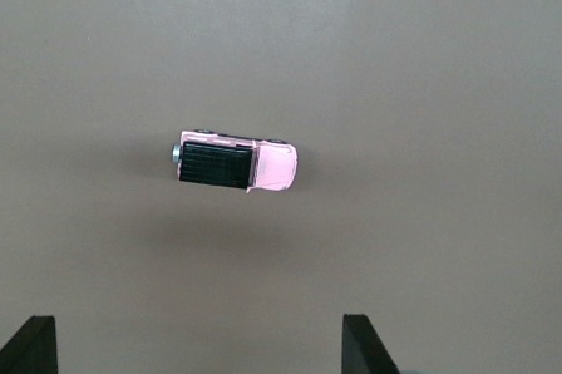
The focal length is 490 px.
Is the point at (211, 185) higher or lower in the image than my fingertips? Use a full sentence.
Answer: In the image, the point at (211, 185) appears higher than the fingertips.
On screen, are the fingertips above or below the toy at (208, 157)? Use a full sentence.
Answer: In the image, the fingertips are below the toy at (208, 157).
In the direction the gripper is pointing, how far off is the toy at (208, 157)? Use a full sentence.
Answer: The remaining forward travel before the fingers are even with the toy at (208, 157) is 322 mm.
